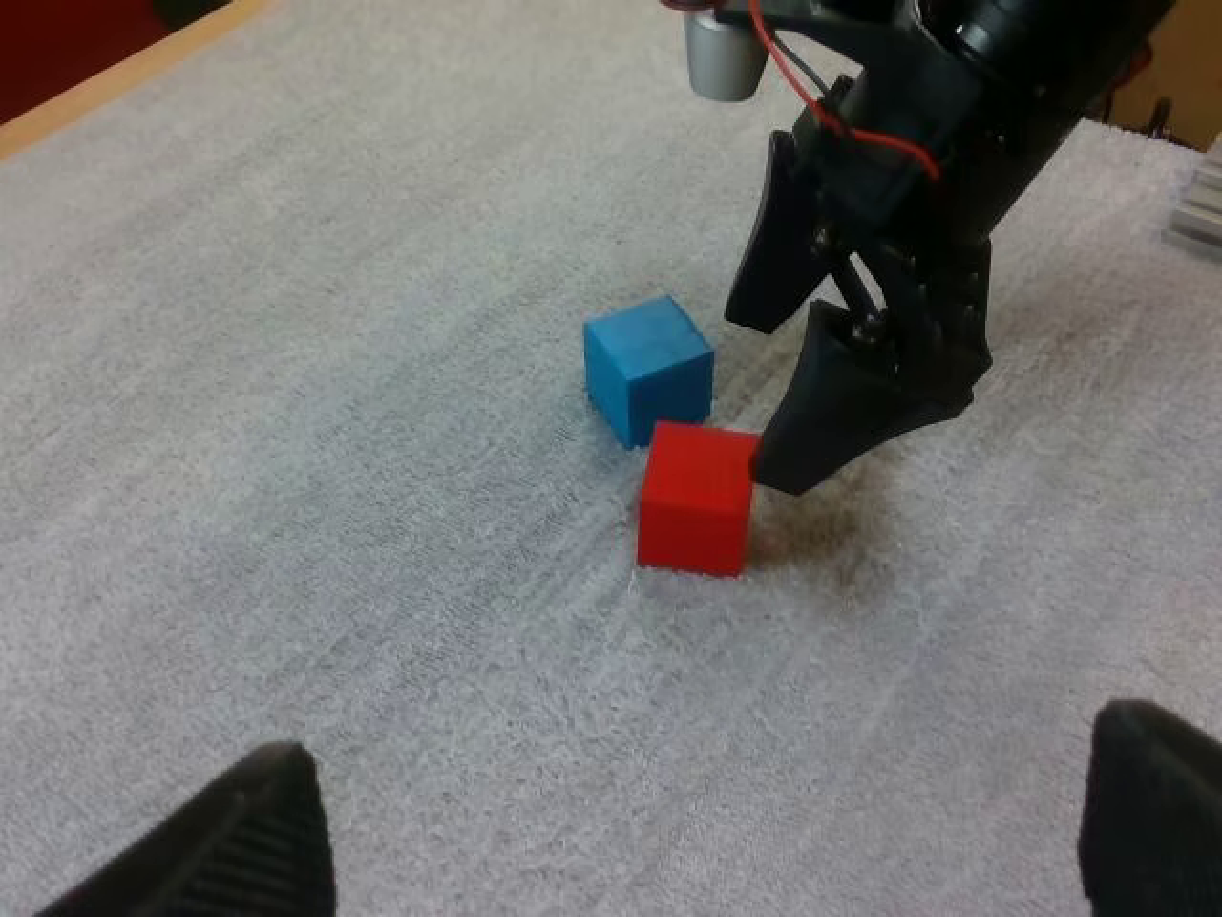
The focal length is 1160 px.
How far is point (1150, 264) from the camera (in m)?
0.54
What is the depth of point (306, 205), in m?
0.59
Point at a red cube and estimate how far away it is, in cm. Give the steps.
Position in the image: (697, 499)
Endpoints: (688, 569), (704, 427)
Apparent size = √((704 - 688)² + (569 - 427)²) = 143 px
Real size ≈ 5.3 cm
Distance from the camera = focal length · real size / apparent size = 1160 · 5.3 / 143 = 43.0 cm
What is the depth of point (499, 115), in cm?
64.6
